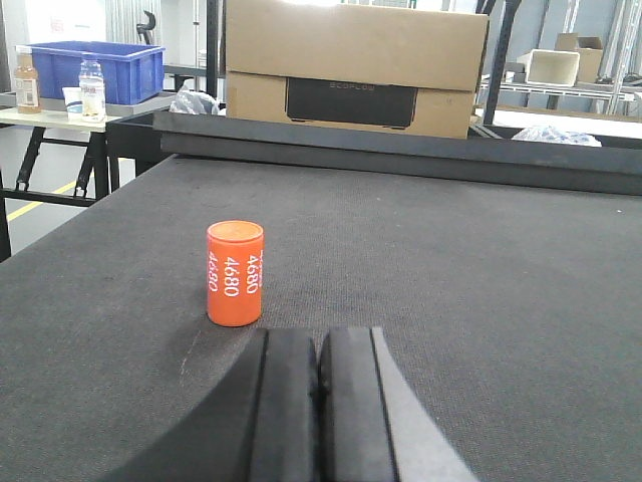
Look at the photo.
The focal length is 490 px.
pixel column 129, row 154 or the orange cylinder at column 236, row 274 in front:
orange cylinder at column 236, row 274
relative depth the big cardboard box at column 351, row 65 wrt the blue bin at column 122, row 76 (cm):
-59.2
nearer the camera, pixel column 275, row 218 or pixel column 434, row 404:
pixel column 434, row 404
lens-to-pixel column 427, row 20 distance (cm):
85.7
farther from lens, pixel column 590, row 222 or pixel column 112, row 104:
pixel column 112, row 104
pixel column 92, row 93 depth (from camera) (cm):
134.7
